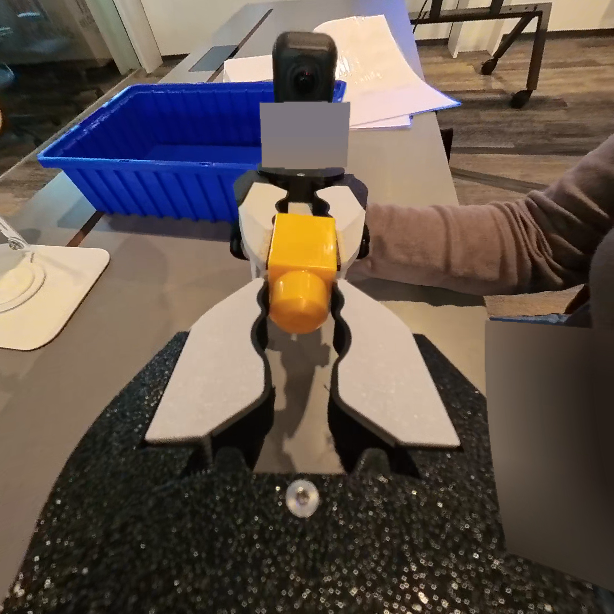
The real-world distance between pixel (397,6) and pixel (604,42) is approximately 3250 mm.
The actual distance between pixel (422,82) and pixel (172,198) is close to 658 mm.
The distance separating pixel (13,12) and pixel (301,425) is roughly 4436 mm.
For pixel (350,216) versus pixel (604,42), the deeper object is pixel (604,42).
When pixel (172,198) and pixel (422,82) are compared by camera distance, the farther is pixel (422,82).
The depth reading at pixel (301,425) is 268 mm.
